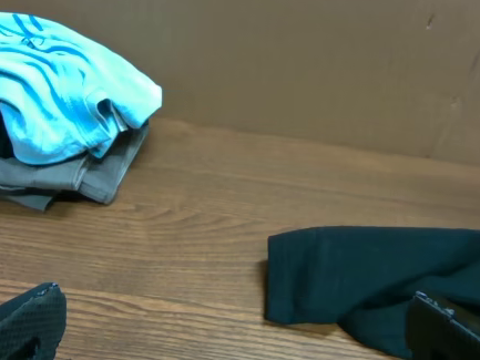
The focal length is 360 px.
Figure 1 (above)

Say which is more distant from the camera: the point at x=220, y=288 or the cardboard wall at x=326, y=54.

the cardboard wall at x=326, y=54

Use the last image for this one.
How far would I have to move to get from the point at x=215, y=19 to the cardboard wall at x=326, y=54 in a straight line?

17.5 cm

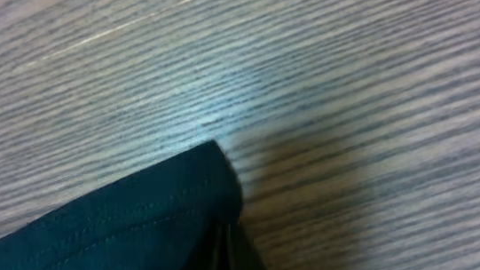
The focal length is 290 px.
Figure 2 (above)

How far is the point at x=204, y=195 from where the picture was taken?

10.0 cm

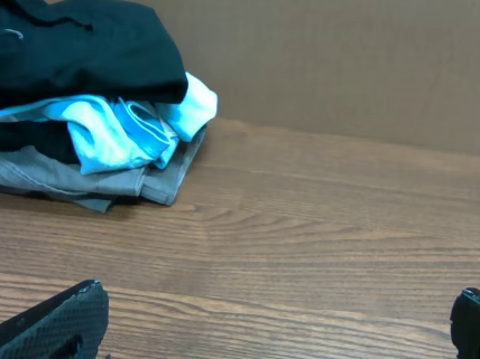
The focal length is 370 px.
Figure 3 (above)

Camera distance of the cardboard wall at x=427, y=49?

51.3 cm

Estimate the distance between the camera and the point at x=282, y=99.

58.7 cm

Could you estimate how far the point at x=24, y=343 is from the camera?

7.2 cm

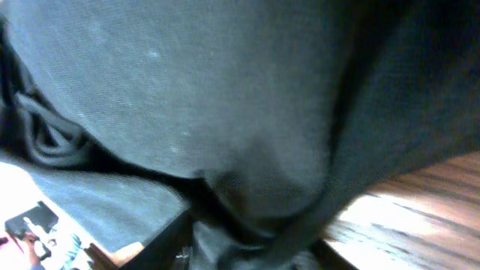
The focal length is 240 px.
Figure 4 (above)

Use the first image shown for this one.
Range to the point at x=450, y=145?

63.5 cm

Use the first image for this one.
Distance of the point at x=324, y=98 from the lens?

58.6 cm

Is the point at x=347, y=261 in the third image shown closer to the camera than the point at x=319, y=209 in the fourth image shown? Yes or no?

no

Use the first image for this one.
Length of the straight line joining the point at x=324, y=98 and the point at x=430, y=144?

21.7 cm

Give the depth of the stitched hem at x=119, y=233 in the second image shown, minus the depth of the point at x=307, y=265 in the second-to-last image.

-24.0 cm

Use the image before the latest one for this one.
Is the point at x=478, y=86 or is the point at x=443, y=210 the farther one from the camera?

the point at x=478, y=86

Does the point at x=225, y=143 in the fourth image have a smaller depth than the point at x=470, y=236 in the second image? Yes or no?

yes

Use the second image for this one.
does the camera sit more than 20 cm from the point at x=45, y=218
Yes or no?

no

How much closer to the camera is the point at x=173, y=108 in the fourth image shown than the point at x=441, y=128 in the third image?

50.5 cm

